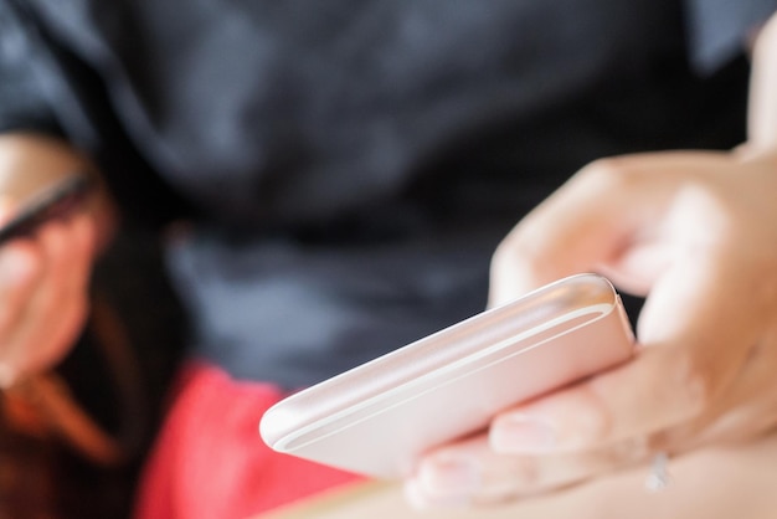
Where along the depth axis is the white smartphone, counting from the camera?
22.4 centimeters
